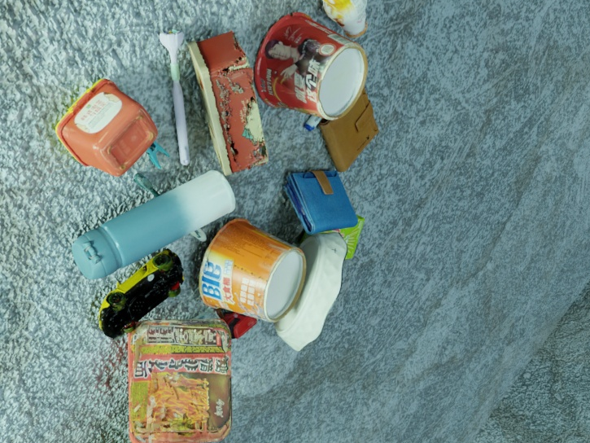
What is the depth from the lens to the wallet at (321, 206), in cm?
124.1
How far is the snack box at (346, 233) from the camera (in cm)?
137.8
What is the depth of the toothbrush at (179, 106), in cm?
95.2
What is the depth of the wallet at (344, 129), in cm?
125.2
